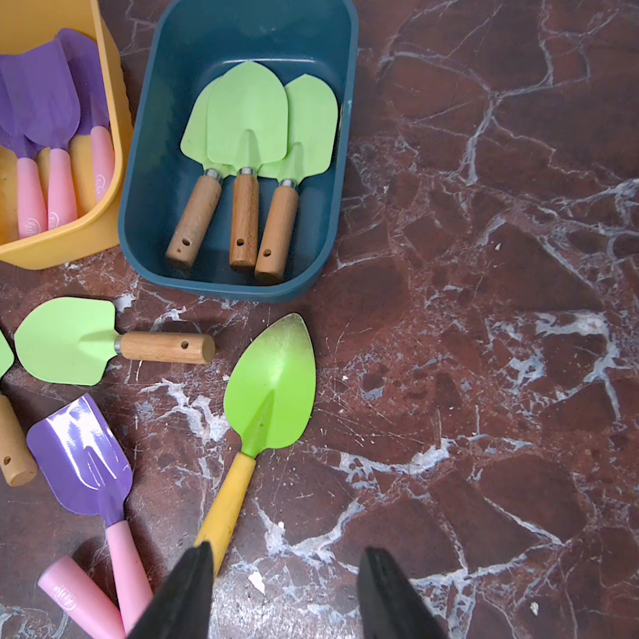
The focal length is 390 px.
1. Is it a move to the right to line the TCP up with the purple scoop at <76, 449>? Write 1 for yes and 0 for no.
0
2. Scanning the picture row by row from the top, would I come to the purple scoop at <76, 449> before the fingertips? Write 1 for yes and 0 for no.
1.
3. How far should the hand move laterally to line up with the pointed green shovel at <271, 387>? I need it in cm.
1.3 cm left or so.
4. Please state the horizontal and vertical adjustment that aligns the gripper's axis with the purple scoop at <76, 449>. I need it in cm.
You'd move 17.4 cm left and 12.9 cm down.
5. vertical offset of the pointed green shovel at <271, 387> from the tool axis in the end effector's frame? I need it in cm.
It's 8.6 cm down.
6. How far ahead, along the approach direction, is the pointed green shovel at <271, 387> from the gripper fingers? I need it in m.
0.209 m in the pointing direction.
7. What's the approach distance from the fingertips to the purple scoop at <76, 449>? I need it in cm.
It's 18.7 cm.
